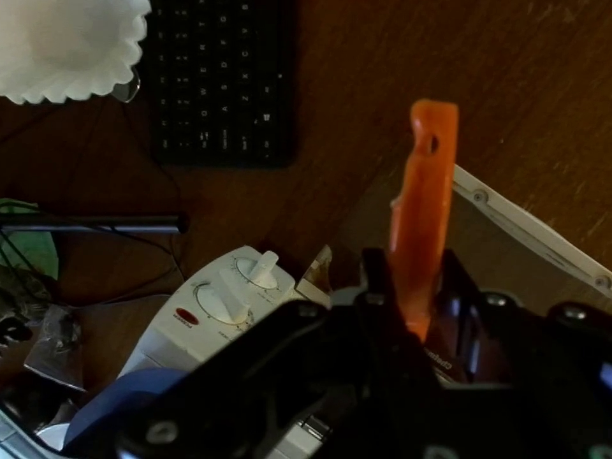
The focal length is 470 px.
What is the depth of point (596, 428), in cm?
7.4
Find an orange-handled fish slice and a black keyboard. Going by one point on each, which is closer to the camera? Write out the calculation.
Orange-handled fish slice: pixel (421, 206), depth ≈ 15.3 cm
Black keyboard: pixel (219, 45), depth ≈ 41.2 cm
Depths: 15.3 < 41.2
Closer: orange-handled fish slice
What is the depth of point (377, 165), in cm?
43.0
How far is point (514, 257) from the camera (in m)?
0.41
